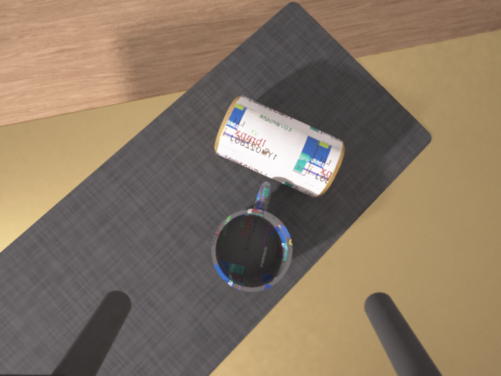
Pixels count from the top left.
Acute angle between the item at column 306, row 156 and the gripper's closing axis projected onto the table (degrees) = 23
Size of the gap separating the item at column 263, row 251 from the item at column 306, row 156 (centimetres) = 0.7
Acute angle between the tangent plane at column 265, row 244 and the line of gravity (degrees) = 90
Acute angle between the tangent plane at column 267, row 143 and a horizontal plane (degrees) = 20
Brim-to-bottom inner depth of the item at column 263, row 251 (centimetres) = 5.8
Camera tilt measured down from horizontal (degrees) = 81
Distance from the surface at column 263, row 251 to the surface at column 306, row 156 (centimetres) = 11.4
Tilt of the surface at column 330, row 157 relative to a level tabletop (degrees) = 3
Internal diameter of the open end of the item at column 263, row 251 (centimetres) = 6.7
